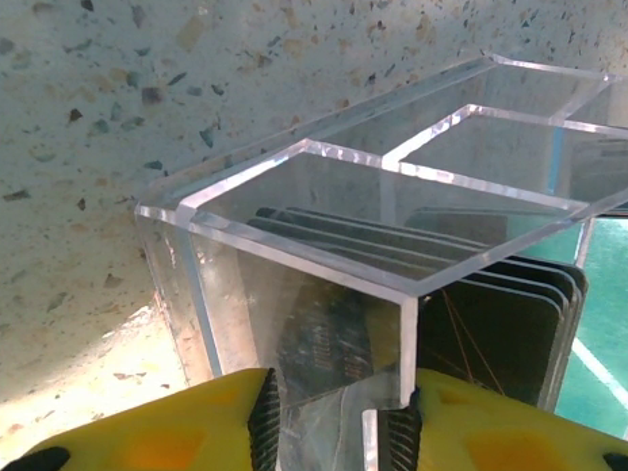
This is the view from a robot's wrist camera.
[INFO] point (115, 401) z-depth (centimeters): 10.4
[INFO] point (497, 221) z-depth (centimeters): 8.6
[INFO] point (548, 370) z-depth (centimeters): 8.6
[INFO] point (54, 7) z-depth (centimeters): 6.8
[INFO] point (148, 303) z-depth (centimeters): 9.9
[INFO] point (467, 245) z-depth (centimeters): 8.2
